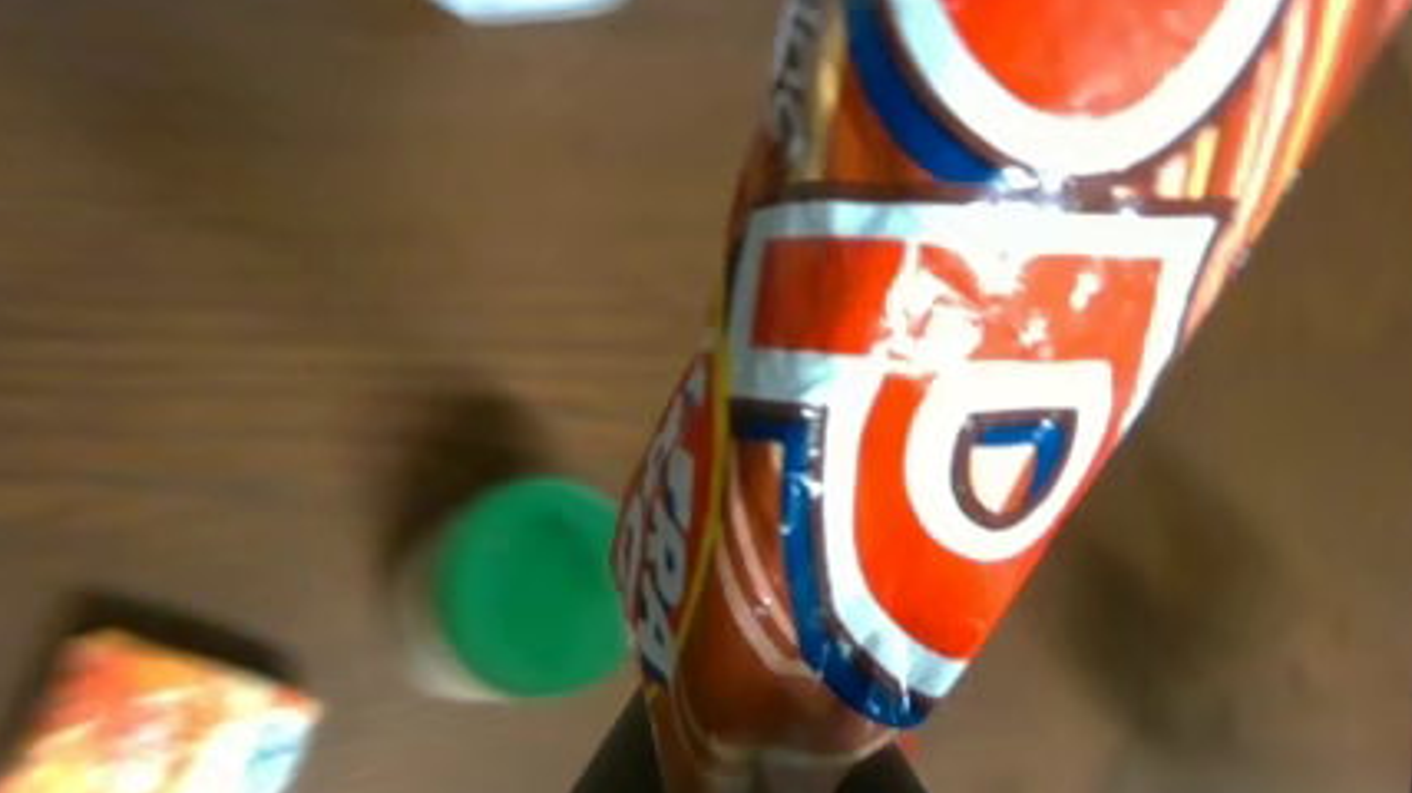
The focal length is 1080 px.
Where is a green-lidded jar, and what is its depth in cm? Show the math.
Pixel: (510, 619)
Opposite edges: (499, 487), (521, 698)
Apparent size = sqrt((521 - 499)**2 + (698 - 487)**2) = 212 px
Physical size ~ 6.2 cm
Distance = focal length * physical size / apparent size = 1080 * 6.2 / 212 = 31.6 cm
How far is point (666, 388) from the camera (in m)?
0.463
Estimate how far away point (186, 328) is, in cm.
37.6
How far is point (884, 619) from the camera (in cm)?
6.3
